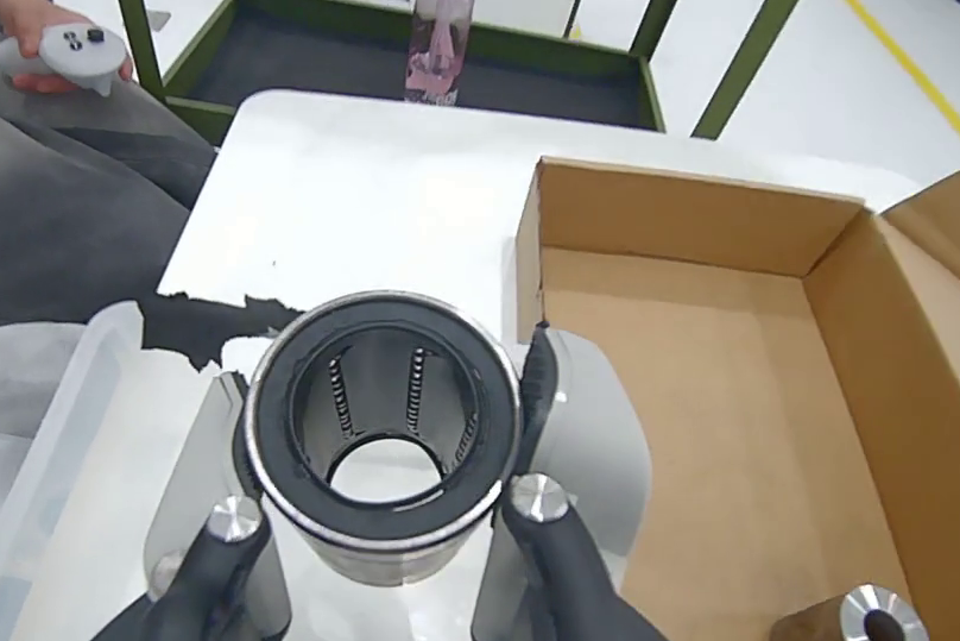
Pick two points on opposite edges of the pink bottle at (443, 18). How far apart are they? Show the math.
Actual size ≈ 7.4 cm
Endpoints: (413, 14), (470, 23)
Apparent size = √((470 − 413)² + (23 − 14)²) = 58 px
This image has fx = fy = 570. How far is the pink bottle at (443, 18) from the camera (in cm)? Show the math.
Distance from the camera = focal length × actual size / apparent size = 570 × 7.4 / 58 = 72.7 cm
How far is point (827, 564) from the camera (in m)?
0.283
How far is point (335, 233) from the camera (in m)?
0.401
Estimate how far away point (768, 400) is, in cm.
33.7
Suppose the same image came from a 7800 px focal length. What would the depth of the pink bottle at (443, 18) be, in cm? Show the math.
Distance from the camera = focal length × actual size / apparent size = 7800 × 7.4 / 58 = 995.2 cm
